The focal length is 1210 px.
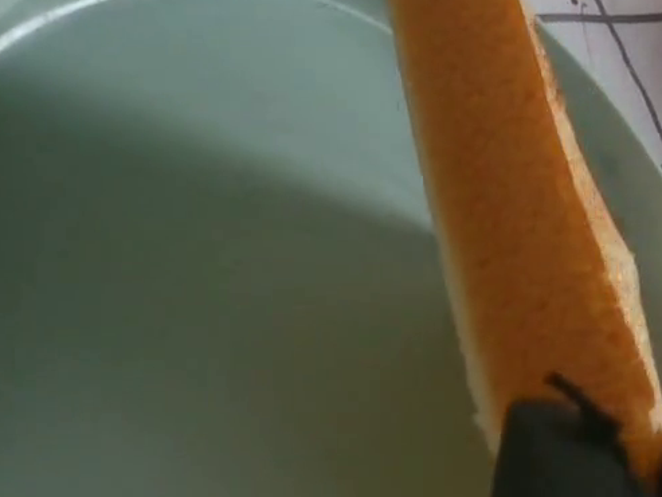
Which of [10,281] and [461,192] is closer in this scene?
[461,192]

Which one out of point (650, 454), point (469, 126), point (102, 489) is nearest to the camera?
point (650, 454)

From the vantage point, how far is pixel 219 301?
0.722 feet

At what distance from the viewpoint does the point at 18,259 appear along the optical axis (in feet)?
0.654

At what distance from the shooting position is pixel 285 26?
0.816 ft

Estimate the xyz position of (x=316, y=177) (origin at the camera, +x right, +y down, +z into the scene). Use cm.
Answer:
(-0.3, -1.4, 24.3)

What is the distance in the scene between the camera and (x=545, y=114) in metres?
0.132

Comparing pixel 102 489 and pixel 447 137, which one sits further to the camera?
pixel 102 489

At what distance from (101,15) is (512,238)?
0.121m

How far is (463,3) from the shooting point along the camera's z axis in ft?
0.463

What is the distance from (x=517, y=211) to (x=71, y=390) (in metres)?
0.098

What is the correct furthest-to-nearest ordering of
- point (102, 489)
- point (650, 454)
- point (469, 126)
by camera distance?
point (102, 489) > point (469, 126) > point (650, 454)

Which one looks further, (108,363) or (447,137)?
(108,363)

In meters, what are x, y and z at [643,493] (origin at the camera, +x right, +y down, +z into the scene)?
(0.025, 0.019, 0.104)

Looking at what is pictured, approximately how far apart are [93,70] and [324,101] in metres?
0.054

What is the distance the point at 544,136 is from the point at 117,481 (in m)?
0.101

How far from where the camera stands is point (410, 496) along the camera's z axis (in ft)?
0.757

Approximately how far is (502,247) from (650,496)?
28 mm

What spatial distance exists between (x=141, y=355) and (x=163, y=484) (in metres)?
0.022

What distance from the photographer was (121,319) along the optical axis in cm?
20.8

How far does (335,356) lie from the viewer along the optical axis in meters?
0.231

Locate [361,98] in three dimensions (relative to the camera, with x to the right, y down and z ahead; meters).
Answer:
(0.007, -0.032, 0.258)

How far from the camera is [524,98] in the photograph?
13.3 cm
